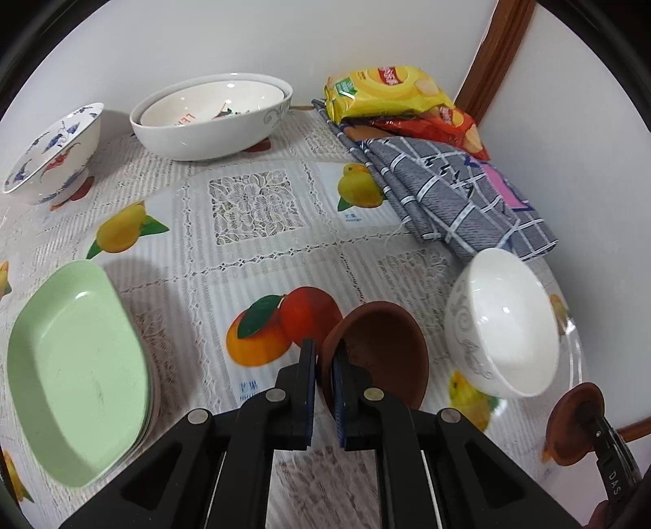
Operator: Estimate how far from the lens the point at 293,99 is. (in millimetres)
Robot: ~340mm
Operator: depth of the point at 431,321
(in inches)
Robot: ~7.7in
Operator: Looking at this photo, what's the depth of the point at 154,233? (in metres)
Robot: ~0.181m
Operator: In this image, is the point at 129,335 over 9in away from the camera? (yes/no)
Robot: No
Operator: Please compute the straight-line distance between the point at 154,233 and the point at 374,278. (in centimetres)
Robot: ~19.5cm
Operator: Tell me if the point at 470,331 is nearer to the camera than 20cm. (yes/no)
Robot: Yes
